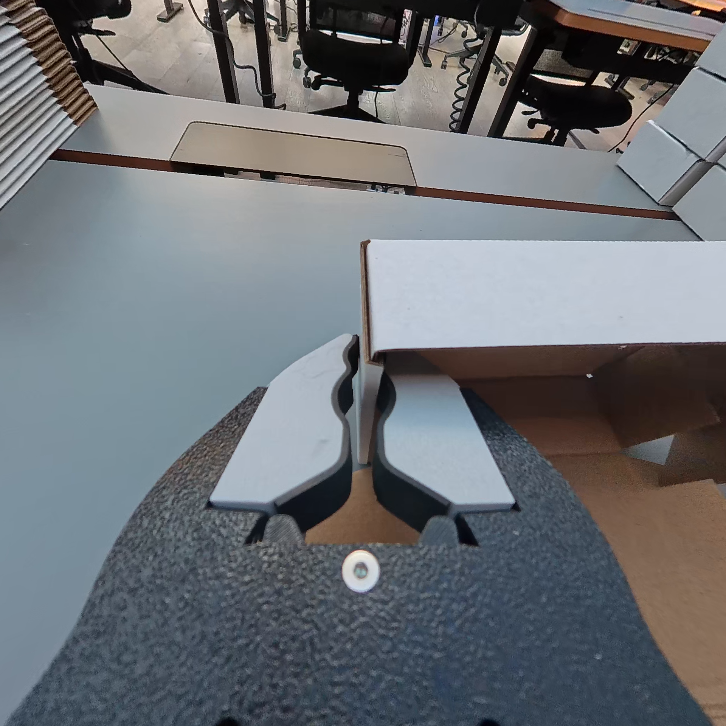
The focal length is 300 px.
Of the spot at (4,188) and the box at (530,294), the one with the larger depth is the spot at (4,188).
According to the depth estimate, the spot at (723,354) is 133 millimetres from the camera.
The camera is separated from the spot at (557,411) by 194 millimetres.
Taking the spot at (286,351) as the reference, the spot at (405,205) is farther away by 115 millimetres.
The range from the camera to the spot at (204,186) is 287 millimetres.
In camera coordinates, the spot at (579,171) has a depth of 419 millimetres.
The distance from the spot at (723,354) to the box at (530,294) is 115 millimetres.
